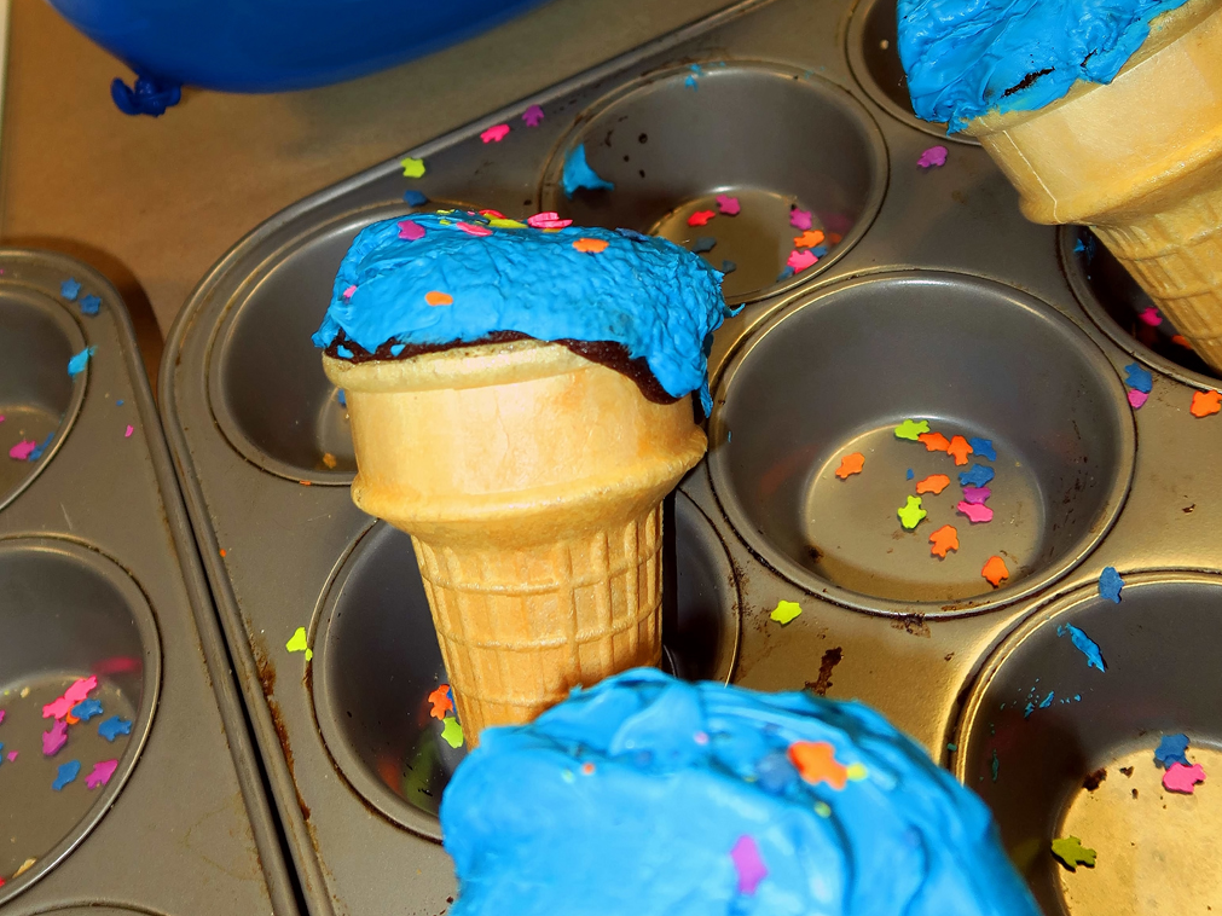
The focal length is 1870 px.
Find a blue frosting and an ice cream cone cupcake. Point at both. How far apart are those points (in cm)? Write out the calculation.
Blue frosting: at (526, 291), depth ~ 29.0 cm
Ice cream cone cupcake: at (526, 436), depth ~ 29.0 cm
Difference across the image ~ 2.3 cm
Depth difference = 29.0 - 29.0 = 0.0 cm
Straight-line distance = sqrt(difference across the image**2 + depth difference**2) = sqrt(2.3**2 + 0.0**2) = 2.3 cm
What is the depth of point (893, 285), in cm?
37.4
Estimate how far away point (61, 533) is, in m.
0.378
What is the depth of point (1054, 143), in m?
0.319
